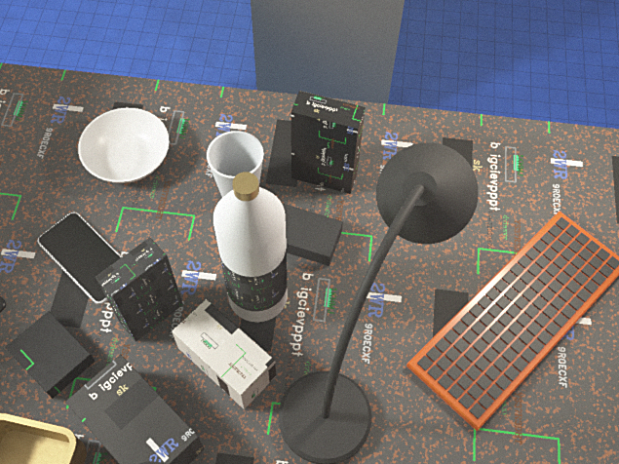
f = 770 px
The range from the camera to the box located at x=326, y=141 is 113.1 cm.
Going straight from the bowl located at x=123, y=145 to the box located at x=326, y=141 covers 35.9 cm.
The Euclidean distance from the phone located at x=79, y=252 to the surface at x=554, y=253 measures 72.0 cm.
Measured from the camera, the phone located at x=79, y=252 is 117.0 cm away.
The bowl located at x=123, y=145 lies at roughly 127.0 cm from the camera.
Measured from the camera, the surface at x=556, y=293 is 114.2 cm away.
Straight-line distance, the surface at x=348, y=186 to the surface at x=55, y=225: 45.9 cm.
